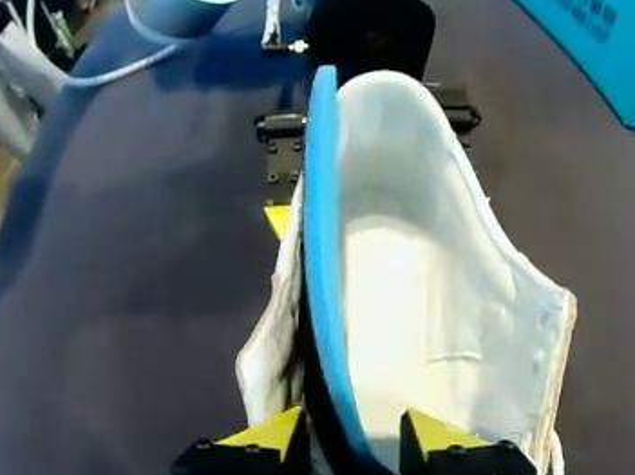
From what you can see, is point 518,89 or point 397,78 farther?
point 518,89

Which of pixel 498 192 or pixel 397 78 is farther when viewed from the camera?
pixel 498 192

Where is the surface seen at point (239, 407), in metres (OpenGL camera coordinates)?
(-0.045, -0.093, -0.194)

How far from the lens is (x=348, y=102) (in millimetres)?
141

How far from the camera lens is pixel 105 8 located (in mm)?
2729

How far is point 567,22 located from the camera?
320 mm

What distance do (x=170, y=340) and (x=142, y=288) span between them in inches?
1.83

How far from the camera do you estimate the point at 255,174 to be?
277 mm

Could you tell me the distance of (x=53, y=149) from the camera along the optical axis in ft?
1.125

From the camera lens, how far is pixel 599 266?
0.209m

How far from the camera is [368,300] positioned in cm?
18.8

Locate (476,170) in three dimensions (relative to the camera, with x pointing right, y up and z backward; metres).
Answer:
(0.115, 0.051, -0.259)

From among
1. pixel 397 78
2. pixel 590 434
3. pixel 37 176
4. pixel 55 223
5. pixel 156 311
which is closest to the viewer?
pixel 397 78

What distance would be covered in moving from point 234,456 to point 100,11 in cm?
402.2

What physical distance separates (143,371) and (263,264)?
10.3cm

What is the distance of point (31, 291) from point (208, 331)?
0.179 m

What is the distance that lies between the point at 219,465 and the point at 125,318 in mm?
187

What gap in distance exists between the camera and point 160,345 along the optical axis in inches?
8.56

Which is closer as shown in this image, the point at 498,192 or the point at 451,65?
the point at 498,192

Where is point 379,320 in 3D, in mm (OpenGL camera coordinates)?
(31, -42, -186)

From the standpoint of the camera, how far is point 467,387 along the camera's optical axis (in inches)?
5.53

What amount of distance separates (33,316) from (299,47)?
0.287 metres

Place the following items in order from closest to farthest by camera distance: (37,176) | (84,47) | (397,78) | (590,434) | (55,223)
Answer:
(397,78) → (590,434) → (55,223) → (37,176) → (84,47)
